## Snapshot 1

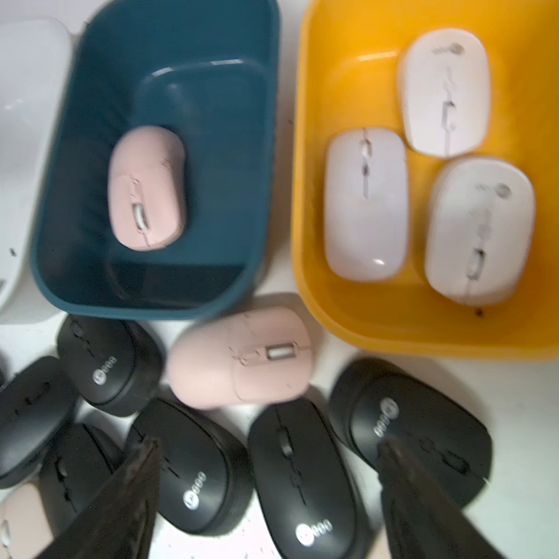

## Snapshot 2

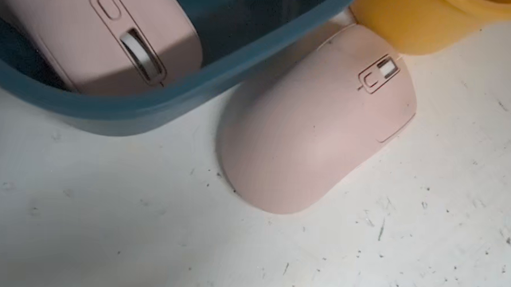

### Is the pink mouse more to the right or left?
right

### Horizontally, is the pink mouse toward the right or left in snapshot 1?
left

